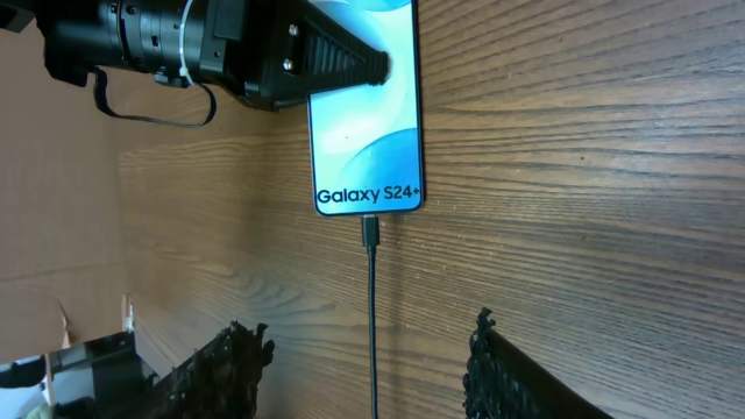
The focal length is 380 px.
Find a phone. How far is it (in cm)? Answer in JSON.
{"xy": [363, 116], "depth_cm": 27.0}
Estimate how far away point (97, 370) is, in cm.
273.8
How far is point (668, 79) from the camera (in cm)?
17.3
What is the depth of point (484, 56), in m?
0.230
